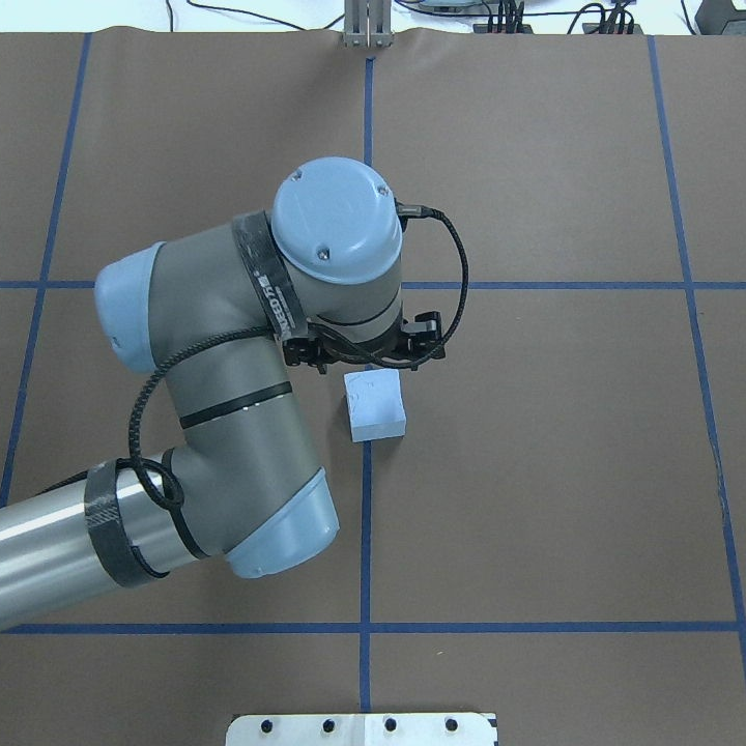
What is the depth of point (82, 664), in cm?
74.0
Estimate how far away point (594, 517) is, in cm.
79.6
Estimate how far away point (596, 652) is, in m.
0.756
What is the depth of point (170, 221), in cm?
93.1
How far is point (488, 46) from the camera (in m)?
1.035
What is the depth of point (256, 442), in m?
0.443
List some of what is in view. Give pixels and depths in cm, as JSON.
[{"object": "aluminium frame post", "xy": [367, 24], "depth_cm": 99.1}]
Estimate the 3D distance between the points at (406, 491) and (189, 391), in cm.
40.7
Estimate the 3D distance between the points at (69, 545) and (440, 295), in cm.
56.0
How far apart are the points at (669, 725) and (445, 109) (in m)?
0.793
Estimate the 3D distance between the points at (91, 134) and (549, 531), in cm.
77.9
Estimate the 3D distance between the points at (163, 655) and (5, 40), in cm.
87.2
